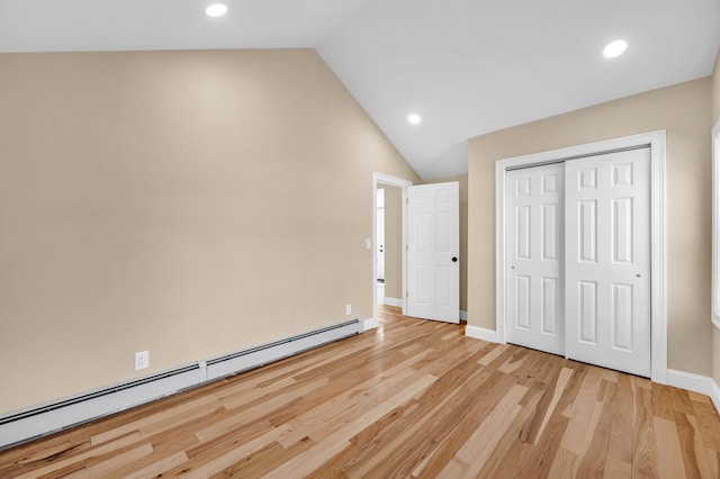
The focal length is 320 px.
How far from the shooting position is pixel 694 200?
8.10ft

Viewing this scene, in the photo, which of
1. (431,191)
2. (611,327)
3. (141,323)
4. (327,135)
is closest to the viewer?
(141,323)

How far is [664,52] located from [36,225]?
14.9 ft

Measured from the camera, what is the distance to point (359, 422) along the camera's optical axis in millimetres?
2080

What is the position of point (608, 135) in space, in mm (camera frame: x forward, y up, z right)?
(2854, 941, 2244)

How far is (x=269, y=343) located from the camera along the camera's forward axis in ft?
9.92

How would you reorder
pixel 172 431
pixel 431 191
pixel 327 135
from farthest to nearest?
pixel 431 191
pixel 327 135
pixel 172 431

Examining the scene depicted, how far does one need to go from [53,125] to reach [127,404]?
195cm

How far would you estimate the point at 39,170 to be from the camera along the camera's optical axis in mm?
2004

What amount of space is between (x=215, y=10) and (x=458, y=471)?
3.22 meters

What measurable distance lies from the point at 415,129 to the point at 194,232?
287 cm

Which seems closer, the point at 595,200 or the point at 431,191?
the point at 595,200

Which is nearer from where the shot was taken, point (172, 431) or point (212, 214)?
point (172, 431)

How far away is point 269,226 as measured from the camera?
3113mm

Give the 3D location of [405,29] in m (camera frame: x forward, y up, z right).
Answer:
(2.90, 1.93, 0.42)

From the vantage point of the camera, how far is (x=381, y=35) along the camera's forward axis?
3.04 m

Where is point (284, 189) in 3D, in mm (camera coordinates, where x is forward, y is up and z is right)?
(3230, 513, -778)

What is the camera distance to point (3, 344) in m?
1.89

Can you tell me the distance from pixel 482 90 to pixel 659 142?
1546 mm

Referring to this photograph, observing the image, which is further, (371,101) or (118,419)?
(371,101)

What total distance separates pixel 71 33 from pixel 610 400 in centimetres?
437

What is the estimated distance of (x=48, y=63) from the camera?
203 cm

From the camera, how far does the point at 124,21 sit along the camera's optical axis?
1951 mm
